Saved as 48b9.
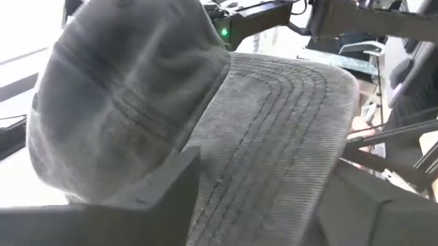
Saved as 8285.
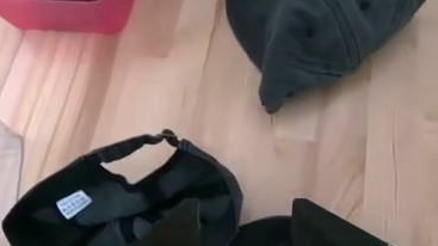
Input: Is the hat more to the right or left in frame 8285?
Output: Right.
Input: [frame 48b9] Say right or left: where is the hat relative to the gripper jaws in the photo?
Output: Left.
